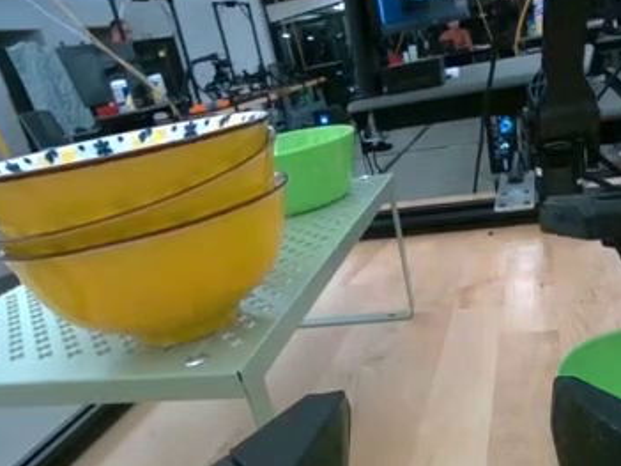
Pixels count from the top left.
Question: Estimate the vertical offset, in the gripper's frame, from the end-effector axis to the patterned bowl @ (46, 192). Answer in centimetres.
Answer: The gripper should go 2.5 cm up.

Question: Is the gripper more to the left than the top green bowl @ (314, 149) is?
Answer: No

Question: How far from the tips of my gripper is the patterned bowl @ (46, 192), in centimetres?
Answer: It measures 15.1 cm.

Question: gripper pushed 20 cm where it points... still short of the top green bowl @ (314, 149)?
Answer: Yes

